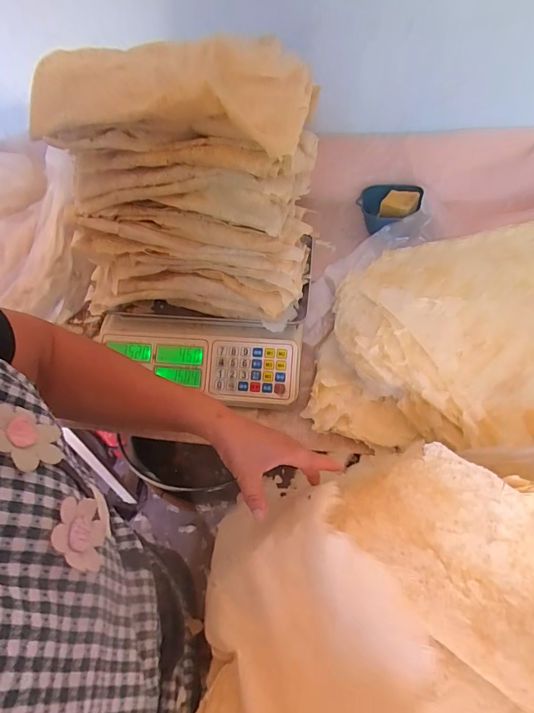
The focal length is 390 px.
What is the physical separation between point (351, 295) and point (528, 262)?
0.991ft

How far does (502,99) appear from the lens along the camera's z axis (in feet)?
2.32

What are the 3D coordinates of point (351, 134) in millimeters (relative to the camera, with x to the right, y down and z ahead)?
(179, -469, 819)

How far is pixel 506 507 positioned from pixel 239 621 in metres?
0.27

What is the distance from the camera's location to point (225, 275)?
0.54 metres

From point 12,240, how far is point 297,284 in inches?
20.06

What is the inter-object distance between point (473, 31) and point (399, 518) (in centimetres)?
58.4

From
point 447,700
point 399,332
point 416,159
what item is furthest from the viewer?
point 416,159

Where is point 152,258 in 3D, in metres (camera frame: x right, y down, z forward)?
(-0.158, -0.135, 0.534)

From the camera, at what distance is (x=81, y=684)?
19.2cm

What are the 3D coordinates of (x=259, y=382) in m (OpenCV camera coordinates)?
(-0.011, 0.038, 0.567)

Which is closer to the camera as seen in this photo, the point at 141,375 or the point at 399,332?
the point at 141,375

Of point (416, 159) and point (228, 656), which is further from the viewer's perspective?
point (416, 159)

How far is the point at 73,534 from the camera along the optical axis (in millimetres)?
211

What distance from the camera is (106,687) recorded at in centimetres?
21.3

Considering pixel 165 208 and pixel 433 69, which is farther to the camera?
pixel 433 69

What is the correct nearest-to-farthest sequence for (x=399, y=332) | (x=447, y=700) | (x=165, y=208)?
(x=447, y=700) → (x=165, y=208) → (x=399, y=332)

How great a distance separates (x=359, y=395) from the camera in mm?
565

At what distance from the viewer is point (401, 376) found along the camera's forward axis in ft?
1.69

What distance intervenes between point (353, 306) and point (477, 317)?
7.27 inches

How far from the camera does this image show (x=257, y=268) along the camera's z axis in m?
0.52

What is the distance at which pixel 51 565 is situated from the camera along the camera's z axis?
20.1cm

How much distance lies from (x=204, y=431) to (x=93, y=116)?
378mm
